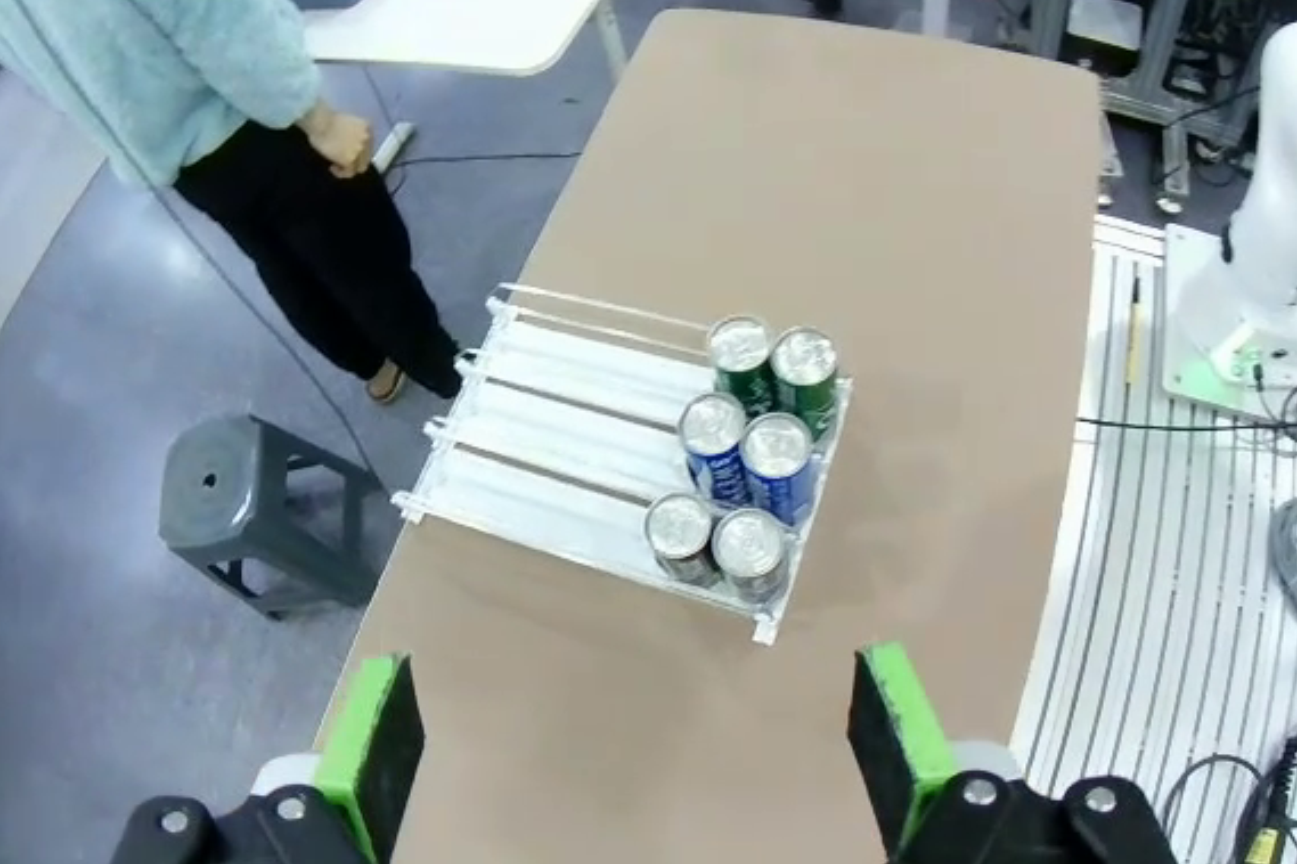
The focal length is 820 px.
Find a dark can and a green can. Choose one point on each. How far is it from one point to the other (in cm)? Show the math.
Dark can: at (778, 438), depth ≈ 59.7 cm
Green can: at (803, 356), depth ≈ 62.0 cm
Difference across the image ≈ 6.6 cm
Depth difference = 62.0 - 59.7 = 2.3 cm
Distance = sqrt(difference across the image^2 + depth difference^2) = sqrt(6.6^2 + 2.3^2) = 7.0 cm
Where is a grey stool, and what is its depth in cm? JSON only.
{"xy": [226, 477], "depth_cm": 143.4}
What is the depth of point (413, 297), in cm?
147.9
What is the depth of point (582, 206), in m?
0.912
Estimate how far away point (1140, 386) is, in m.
0.829
